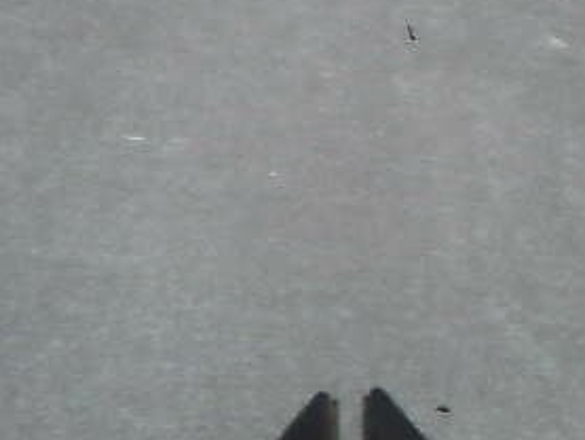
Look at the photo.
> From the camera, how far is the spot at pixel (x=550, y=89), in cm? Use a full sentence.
Measured from the camera, the spot at pixel (x=550, y=89) is 44.3cm away.
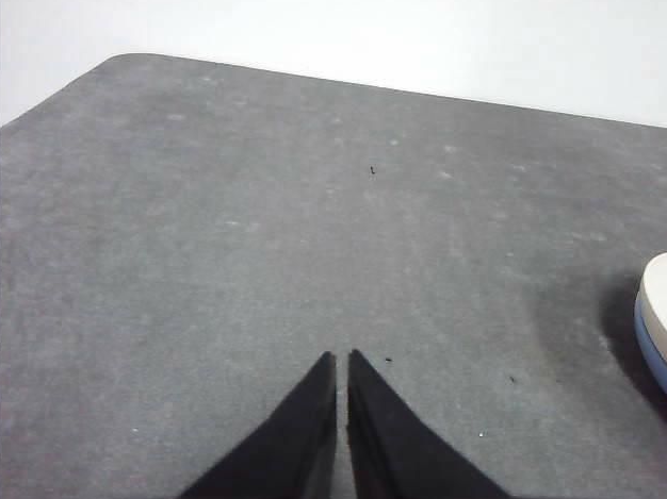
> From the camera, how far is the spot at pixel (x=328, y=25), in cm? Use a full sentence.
Measured from the camera, the spot at pixel (x=328, y=25) is 66.5cm away.
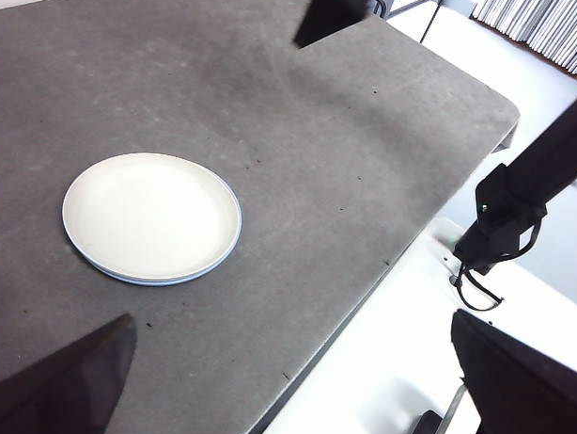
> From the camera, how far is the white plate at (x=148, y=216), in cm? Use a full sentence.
Measured from the camera, the white plate at (x=148, y=216) is 54.5cm away.
